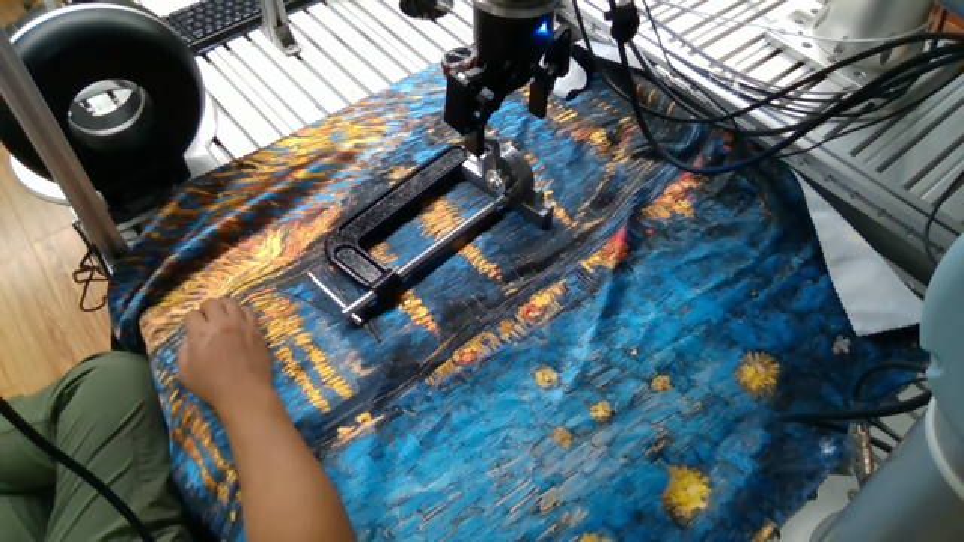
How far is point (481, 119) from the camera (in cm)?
68.7
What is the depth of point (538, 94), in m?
0.745
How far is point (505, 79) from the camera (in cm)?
66.5
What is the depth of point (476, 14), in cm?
62.8
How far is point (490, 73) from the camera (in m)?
0.655
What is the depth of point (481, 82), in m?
0.690
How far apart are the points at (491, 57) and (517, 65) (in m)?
0.038
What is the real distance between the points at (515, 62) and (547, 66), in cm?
7.7
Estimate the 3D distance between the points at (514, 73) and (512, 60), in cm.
1.2
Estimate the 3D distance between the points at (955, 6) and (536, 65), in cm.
38.0
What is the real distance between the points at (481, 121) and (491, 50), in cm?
7.5
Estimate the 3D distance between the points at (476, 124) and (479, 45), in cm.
7.6
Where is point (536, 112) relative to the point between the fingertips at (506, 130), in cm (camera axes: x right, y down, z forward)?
3.3, -2.3, 1.4
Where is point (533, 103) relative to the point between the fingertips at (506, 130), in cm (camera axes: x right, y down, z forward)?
3.0, -3.2, 1.0
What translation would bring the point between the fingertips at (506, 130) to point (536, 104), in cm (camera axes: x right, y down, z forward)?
3.3, -2.9, 0.7
